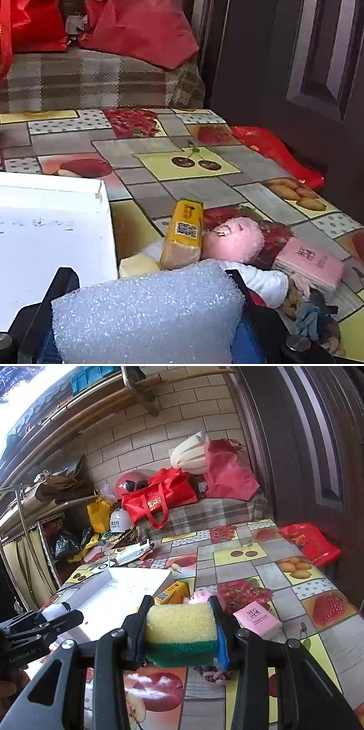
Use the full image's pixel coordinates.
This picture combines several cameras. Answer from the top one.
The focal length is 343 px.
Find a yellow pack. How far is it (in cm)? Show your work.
Location: (183, 235)
Edges: (166, 231), (202, 241)
Apparent size = √((202 - 166)² + (241 - 231)²) = 37 px
Real size ≈ 3.0 cm
Distance from the camera = focal length × real size / apparent size = 343 × 3.0 / 37 = 27.8 cm
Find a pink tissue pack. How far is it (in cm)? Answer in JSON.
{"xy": [315, 267], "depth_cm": 31.8}
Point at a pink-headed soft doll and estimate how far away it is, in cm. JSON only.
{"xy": [235, 242], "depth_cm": 29.8}
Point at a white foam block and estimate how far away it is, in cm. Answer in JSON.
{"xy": [151, 344], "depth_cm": 8.9}
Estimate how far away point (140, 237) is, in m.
0.38
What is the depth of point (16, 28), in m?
0.68
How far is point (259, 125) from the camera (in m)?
1.05
